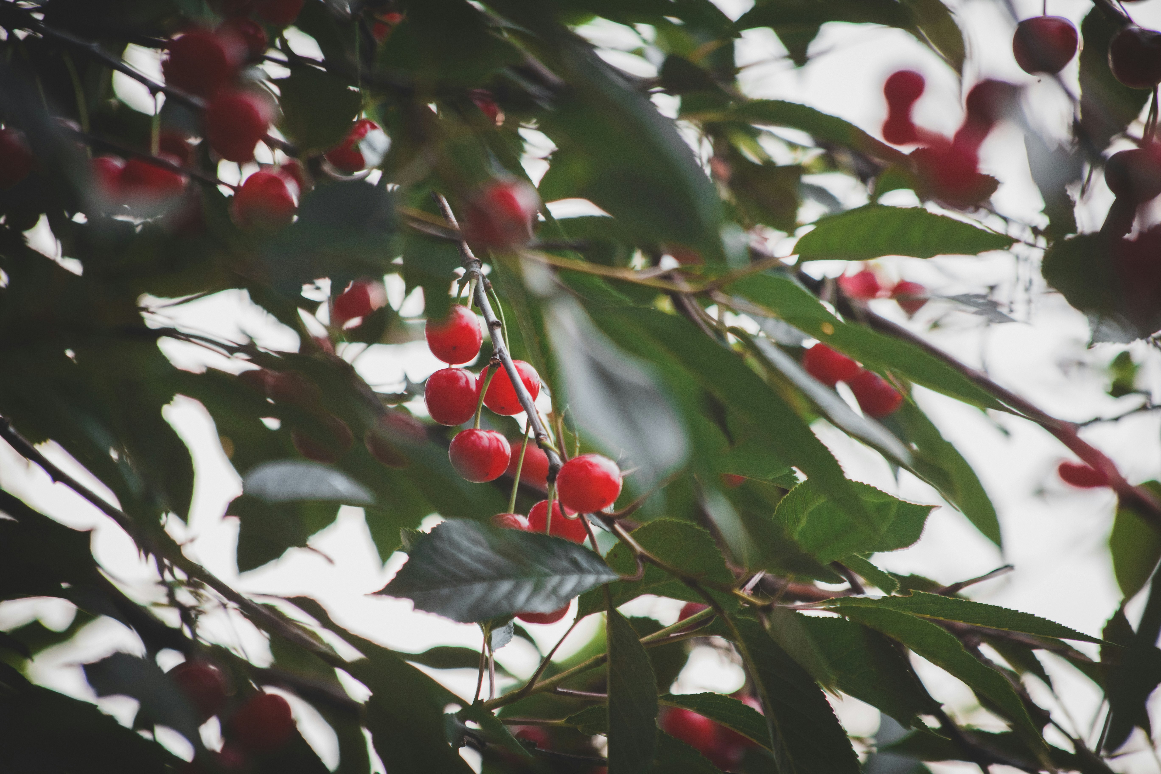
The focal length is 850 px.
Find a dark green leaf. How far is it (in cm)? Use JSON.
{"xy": [495, 572], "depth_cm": 23.5}
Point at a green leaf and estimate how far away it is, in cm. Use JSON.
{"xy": [968, 615], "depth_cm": 25.1}
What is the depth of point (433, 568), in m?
0.228
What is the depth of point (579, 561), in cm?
24.3
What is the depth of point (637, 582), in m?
0.264
